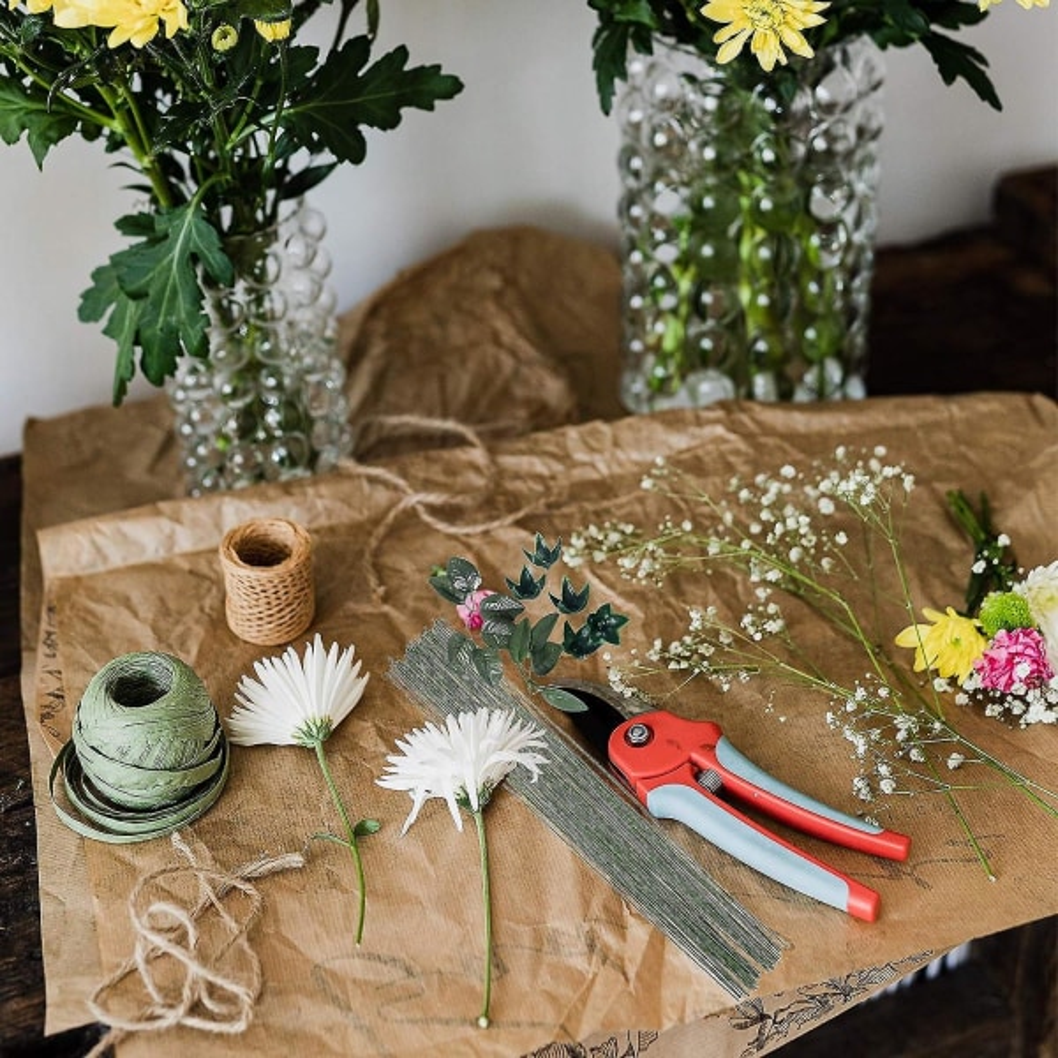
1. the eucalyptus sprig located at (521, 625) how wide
About 3.7 inches.
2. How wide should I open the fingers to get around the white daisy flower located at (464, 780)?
About 3.0 inches.
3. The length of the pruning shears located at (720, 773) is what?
About 7.2 inches.
